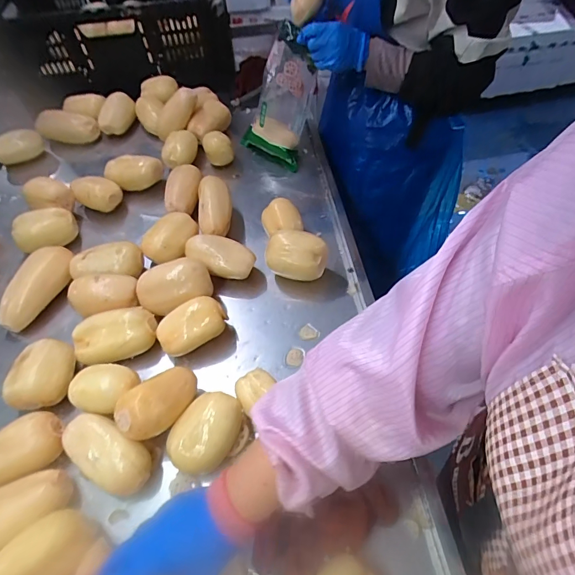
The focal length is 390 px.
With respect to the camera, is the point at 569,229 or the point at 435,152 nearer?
the point at 569,229

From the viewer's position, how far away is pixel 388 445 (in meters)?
0.320

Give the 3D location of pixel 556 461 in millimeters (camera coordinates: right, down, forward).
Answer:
(155, 100, 215)

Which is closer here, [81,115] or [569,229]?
[569,229]

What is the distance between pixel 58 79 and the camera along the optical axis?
3.354 feet

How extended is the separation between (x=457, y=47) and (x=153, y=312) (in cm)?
70.2

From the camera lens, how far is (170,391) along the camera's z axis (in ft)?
1.710

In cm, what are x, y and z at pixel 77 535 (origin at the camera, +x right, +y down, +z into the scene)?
(-23.7, 28.1, 43.8)

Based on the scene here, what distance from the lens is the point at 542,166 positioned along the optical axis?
21.5 cm

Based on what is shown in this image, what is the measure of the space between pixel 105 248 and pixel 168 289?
156 millimetres

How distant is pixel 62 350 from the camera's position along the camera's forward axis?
59.5 cm

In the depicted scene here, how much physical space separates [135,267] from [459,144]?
783 millimetres

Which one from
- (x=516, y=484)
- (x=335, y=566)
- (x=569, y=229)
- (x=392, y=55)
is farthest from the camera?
(x=392, y=55)

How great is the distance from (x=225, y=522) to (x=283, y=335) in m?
0.322

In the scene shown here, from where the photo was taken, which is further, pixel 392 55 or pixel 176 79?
pixel 176 79

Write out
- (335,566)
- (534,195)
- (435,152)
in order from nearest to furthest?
1. (534,195)
2. (335,566)
3. (435,152)

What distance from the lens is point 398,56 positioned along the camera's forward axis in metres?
0.715

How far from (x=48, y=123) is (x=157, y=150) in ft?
0.840

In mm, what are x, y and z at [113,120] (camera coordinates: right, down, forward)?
(-416, -400, 951)

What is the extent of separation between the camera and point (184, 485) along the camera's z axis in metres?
0.508

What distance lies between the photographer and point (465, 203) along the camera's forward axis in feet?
5.731

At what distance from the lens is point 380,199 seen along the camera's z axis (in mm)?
910

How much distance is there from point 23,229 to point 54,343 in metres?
0.271
